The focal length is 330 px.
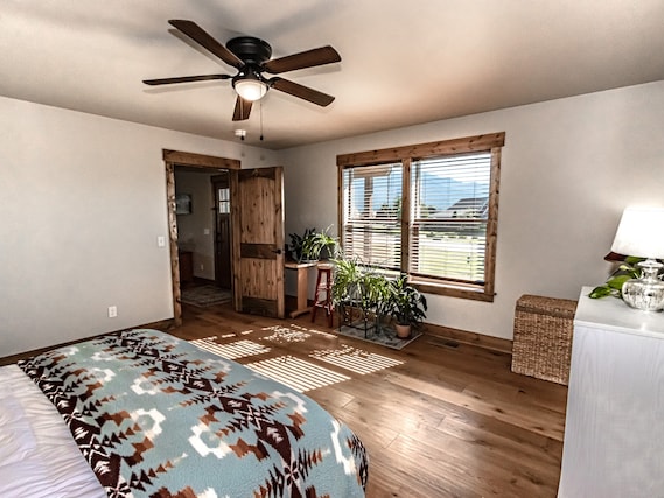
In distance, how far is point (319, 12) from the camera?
5.79ft

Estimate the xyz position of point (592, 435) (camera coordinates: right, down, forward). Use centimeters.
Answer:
(116, 83, 146)

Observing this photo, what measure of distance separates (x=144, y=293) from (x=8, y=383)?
2753 mm

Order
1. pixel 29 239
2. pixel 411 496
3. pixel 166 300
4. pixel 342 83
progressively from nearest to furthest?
pixel 411 496
pixel 342 83
pixel 29 239
pixel 166 300

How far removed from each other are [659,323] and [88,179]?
4745 millimetres

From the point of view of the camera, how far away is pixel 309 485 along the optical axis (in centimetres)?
112

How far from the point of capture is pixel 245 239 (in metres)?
4.87

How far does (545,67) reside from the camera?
2.40 meters

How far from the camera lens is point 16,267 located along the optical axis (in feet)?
10.5

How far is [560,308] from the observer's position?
281 cm

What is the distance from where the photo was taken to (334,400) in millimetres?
2580

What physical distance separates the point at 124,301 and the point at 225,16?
3411 mm

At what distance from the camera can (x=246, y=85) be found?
6.54 ft

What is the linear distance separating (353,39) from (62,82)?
2.41 m

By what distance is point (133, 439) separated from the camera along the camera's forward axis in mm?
1058

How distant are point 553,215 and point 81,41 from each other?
13.1 ft

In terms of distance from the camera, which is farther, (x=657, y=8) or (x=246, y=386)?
(x=657, y=8)

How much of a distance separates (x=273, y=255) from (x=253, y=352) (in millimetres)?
1504

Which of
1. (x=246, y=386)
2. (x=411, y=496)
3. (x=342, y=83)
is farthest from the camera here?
(x=342, y=83)

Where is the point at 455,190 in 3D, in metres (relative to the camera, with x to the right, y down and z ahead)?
(1.42, -0.67, 3.75)

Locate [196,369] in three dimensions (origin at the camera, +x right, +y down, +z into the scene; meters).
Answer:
(-0.64, 0.57, 1.58)
